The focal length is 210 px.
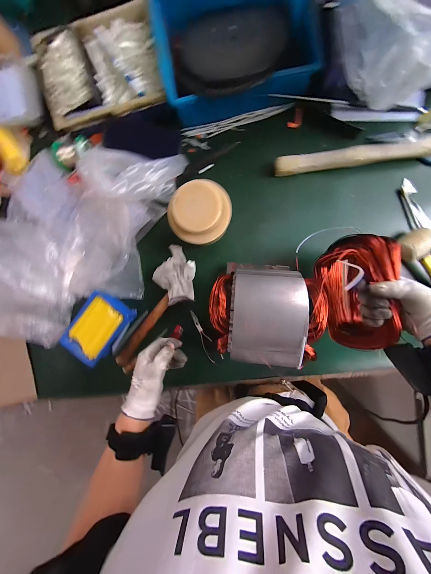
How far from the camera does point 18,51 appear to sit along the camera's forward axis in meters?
0.52

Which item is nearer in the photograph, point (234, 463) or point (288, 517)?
point (288, 517)

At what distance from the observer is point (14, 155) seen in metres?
0.50

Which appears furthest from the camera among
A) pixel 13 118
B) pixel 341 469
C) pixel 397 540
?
pixel 13 118

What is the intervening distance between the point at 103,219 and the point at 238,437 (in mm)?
477

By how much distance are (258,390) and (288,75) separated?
64.8 cm

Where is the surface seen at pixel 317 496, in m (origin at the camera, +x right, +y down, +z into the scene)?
(0.080, 0.165, 0.165)

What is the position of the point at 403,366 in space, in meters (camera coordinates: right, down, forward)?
(0.276, 0.116, 0.307)

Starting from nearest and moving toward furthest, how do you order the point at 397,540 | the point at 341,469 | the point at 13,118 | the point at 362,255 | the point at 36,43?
the point at 397,540
the point at 341,469
the point at 362,255
the point at 36,43
the point at 13,118

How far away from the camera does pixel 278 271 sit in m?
0.34

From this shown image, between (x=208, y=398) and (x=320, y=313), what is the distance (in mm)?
345

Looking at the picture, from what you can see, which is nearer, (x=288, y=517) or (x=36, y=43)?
(x=288, y=517)

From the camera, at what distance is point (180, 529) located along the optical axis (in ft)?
0.52

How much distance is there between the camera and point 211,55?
1.264 feet

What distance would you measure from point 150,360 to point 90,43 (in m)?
0.63

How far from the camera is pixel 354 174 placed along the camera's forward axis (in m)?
0.46

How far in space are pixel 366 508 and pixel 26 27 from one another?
1076 mm

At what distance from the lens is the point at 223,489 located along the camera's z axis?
0.17 m

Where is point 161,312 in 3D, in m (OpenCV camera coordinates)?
(-0.124, 0.058, 0.480)

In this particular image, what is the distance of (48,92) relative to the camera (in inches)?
17.38

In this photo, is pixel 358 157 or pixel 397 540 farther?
pixel 358 157

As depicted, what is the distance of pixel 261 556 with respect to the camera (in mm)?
144

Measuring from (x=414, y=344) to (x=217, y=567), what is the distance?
355mm
